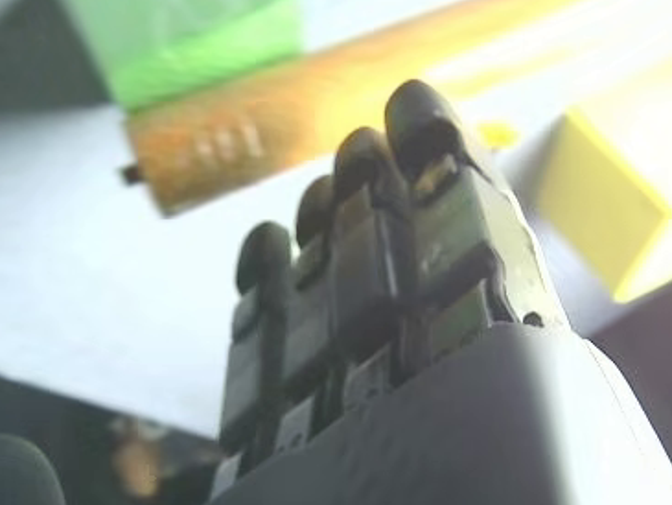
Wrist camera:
lens-to-point at (558, 146) distance (cm) = 42.8
the point at (127, 91) depth (cm) = 17.4
the point at (545, 199) camera distance (cm) = 46.5
true distance the point at (181, 50) to the point at (72, 316) (cm) = 20.4
lens-to-point at (72, 316) distance (cm) = 32.6
